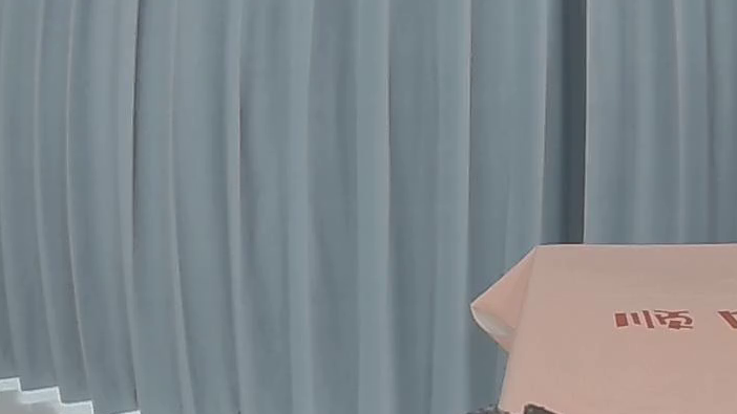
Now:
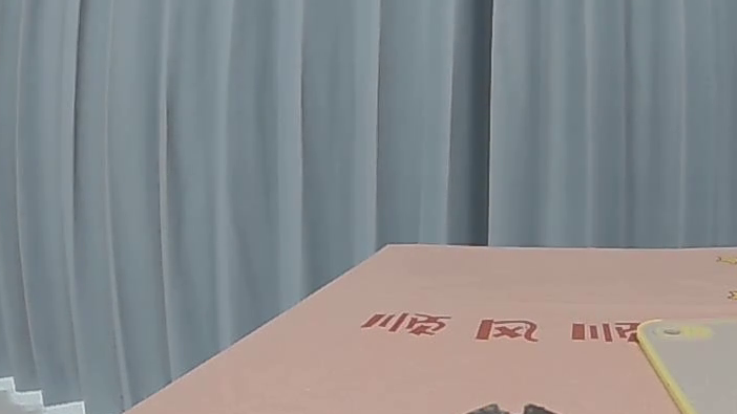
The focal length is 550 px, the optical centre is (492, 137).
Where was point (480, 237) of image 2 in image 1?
[578, 236]
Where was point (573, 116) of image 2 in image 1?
[663, 117]
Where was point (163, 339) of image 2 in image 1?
[231, 345]
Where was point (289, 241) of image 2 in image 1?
[372, 244]
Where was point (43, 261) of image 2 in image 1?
[97, 268]
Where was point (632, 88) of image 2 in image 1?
[716, 89]
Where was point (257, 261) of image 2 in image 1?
[337, 265]
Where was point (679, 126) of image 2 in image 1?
out of view
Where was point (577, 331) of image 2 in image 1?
out of view
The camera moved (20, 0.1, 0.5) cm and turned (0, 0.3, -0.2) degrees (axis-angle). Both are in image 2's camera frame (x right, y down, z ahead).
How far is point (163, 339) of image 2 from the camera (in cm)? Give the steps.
Match in image 1: (231, 345)
Lens distortion: too large to triangulate
Estimated depth ≈ 131.6 cm
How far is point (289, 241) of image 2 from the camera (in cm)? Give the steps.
Match in image 1: (372, 244)
Lens distortion: too large to triangulate
Estimated depth ≈ 127.7 cm
